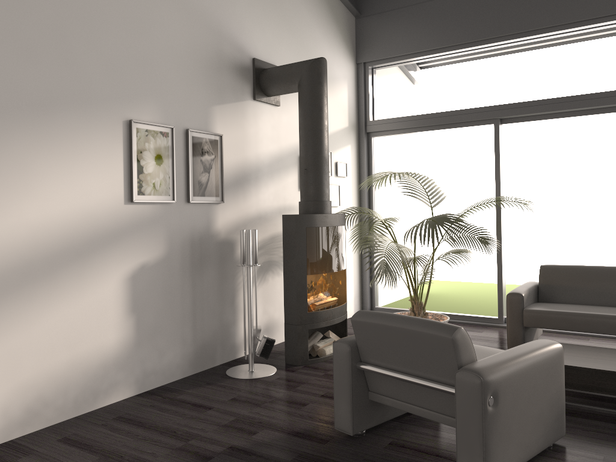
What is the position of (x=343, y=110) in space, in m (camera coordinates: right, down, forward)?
(0.42, -1.17, 6.27)

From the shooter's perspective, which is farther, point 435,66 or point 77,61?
point 435,66

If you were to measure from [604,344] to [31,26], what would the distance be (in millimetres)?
5176

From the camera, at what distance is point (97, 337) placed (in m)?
3.49

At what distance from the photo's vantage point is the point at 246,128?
479 cm

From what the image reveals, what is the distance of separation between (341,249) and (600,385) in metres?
2.20

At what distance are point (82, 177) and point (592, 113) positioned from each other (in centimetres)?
472

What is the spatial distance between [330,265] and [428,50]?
2998mm

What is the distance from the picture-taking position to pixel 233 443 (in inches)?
115

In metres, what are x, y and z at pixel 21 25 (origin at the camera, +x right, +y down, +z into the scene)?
(-1.67, -1.08, 3.11)

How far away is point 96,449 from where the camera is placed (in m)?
2.87

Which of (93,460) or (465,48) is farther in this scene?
(465,48)

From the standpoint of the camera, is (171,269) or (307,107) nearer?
(171,269)

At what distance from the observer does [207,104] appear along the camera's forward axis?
438 cm

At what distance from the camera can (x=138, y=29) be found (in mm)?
3808

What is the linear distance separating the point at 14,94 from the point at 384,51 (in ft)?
14.3

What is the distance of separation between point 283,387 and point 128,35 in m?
2.72

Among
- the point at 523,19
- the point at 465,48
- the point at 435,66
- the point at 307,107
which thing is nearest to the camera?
the point at 307,107

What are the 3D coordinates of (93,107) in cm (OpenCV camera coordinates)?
(-140, -67, 349)

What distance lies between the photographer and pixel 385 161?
720 cm

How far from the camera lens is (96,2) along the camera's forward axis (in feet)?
11.6

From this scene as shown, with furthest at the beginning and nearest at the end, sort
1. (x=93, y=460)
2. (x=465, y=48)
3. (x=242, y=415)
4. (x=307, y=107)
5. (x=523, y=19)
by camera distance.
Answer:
(x=465, y=48)
(x=523, y=19)
(x=307, y=107)
(x=242, y=415)
(x=93, y=460)

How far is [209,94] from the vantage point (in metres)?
4.40
